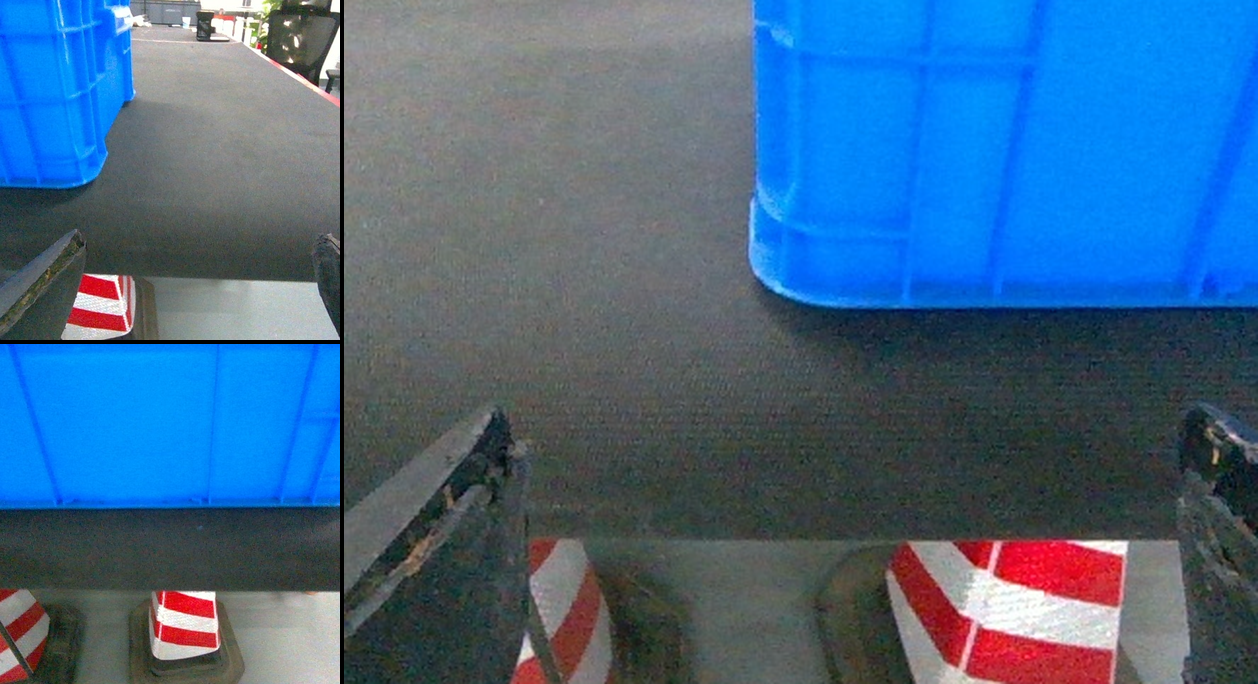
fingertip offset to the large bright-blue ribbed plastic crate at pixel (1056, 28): right: 2.4 inches, up: 0.8 inches, forward: 5.0 inches
